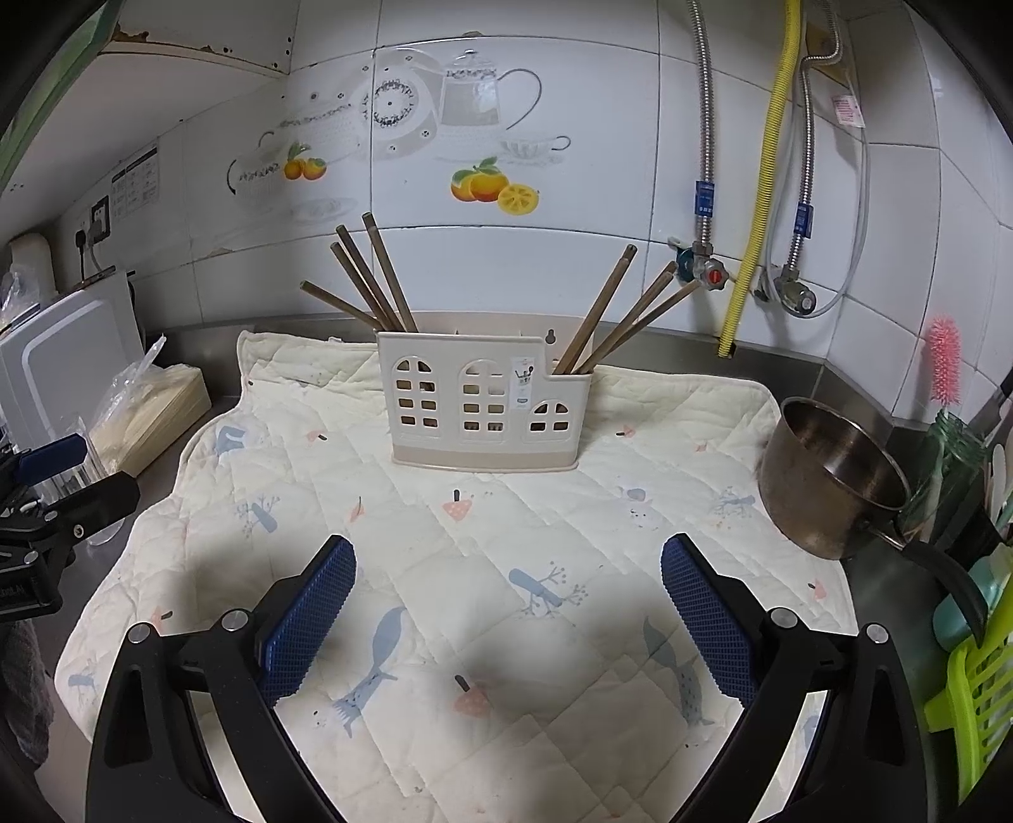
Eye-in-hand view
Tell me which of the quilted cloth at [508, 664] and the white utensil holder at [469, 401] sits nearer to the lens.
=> The quilted cloth.
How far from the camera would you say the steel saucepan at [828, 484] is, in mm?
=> ~250 millimeters.
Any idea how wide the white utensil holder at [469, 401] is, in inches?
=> ~7.4 inches.
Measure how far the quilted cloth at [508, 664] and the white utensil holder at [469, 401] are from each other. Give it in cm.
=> ~22.1 centimeters.
